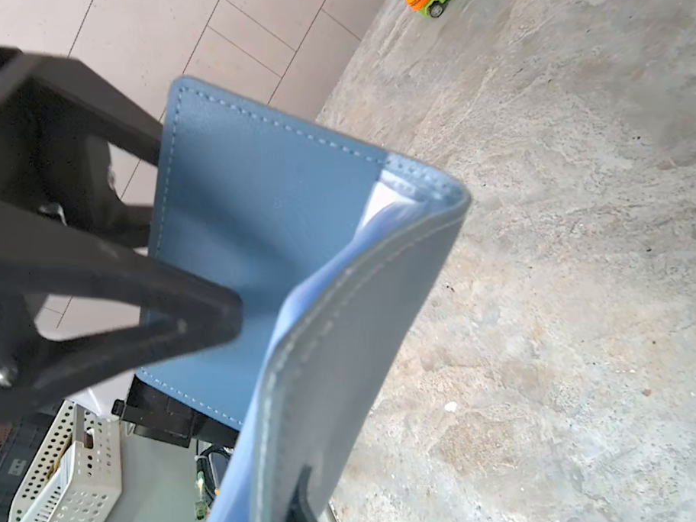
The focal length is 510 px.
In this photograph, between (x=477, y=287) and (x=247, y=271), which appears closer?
(x=247, y=271)

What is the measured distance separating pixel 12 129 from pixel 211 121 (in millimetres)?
60

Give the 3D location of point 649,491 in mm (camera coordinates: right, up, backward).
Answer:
(142, -104, -278)

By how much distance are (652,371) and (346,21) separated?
1.893ft

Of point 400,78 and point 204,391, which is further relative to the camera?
point 400,78

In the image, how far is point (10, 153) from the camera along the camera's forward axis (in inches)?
5.28

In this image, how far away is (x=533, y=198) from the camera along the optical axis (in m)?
0.390

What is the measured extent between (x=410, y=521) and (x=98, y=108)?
1.065ft

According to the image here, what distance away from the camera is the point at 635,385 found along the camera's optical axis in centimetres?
30.0

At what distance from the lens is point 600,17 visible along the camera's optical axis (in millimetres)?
405

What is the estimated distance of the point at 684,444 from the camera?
27.5 centimetres

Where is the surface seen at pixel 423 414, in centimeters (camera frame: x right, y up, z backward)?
(5.1, -10.5, -38.7)

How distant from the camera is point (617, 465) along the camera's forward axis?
291 millimetres

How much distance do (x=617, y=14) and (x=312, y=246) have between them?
1.177ft

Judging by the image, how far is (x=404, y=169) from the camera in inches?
4.93

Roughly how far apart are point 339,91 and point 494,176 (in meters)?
0.305

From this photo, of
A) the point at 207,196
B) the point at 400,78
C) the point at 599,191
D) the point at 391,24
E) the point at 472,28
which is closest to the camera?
the point at 207,196

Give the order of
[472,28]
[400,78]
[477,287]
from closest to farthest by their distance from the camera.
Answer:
[477,287] < [472,28] < [400,78]

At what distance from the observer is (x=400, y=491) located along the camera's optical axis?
378 millimetres

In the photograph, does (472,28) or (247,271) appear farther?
(472,28)

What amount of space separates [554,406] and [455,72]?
30.2 cm

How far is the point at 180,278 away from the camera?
122 mm

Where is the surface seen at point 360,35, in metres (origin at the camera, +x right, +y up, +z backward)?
(0.010, 0.295, -0.734)
